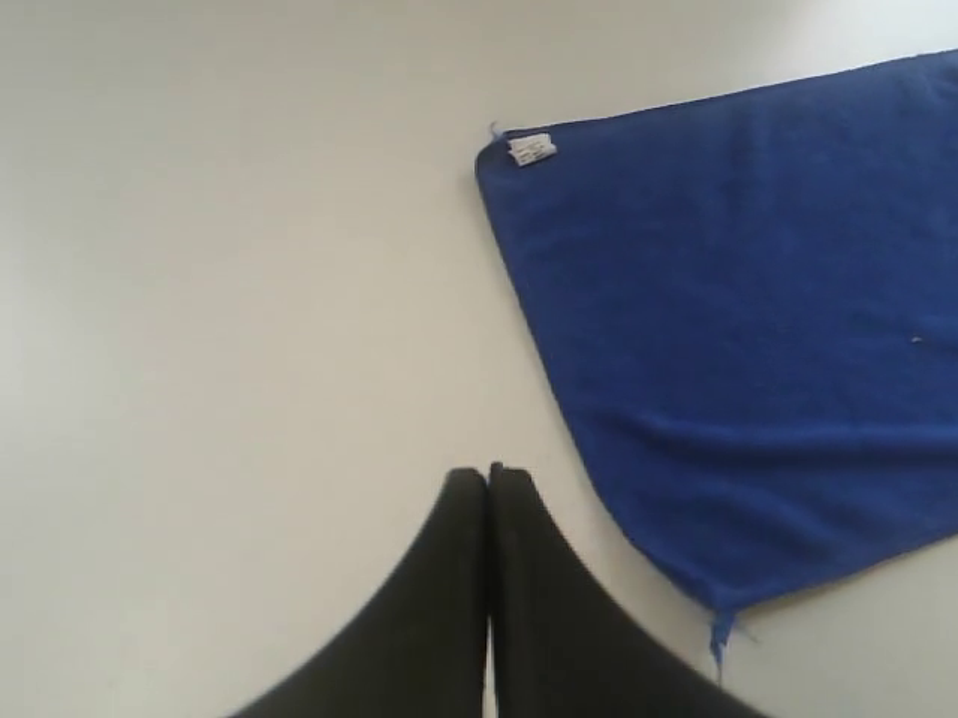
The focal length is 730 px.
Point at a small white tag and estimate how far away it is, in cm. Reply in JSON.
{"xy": [533, 148], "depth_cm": 45.7}
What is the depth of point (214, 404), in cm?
36.5
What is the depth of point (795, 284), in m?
0.41
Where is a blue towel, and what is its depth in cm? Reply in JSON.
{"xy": [734, 265], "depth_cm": 41.6}
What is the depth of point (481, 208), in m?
0.43
